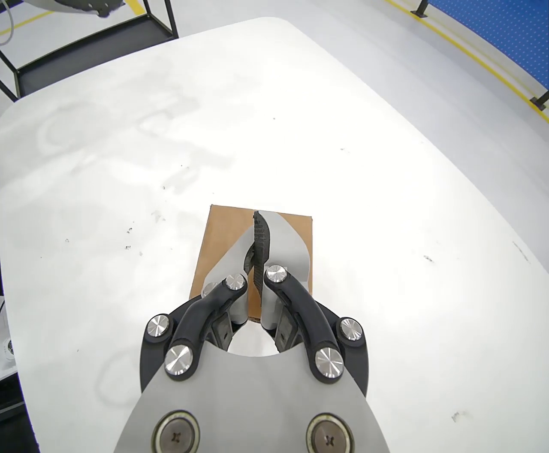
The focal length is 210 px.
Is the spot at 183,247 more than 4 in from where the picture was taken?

yes

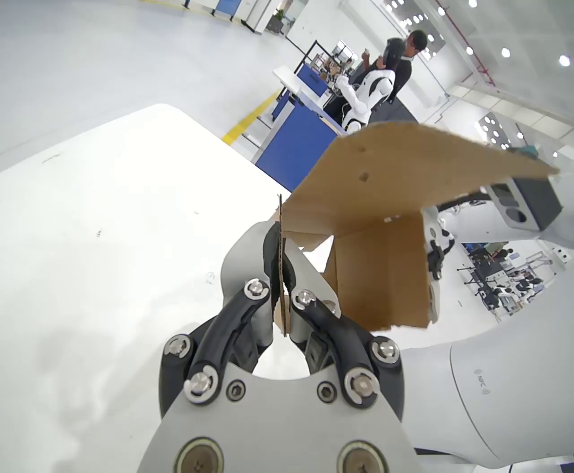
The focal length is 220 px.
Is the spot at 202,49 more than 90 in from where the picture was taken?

yes

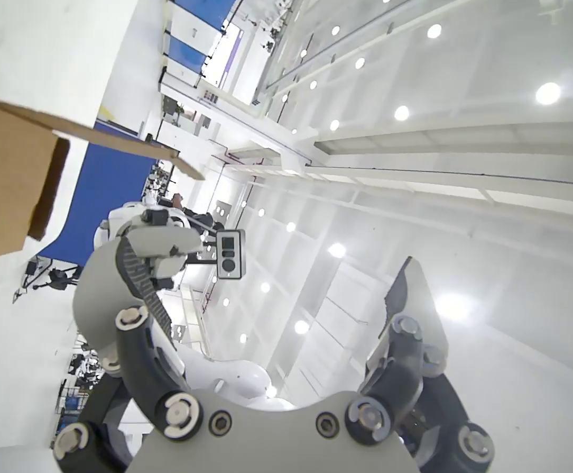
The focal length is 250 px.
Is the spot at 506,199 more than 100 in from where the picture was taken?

yes

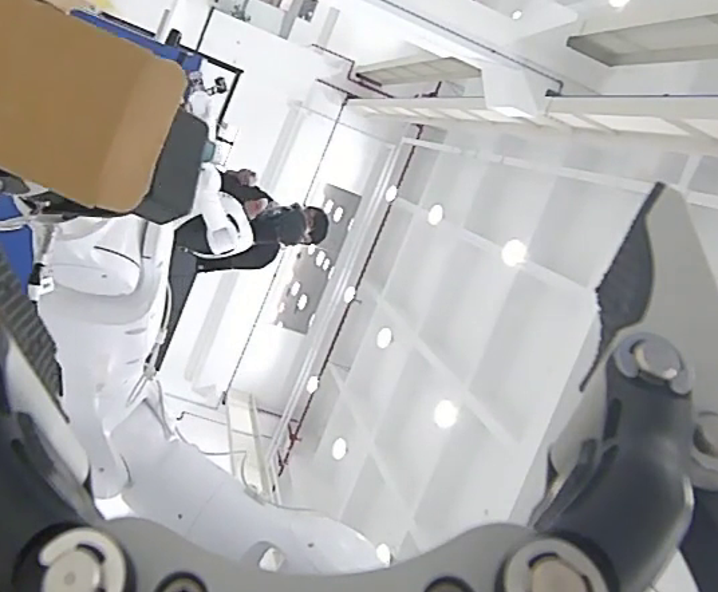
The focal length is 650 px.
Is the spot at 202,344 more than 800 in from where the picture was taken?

no

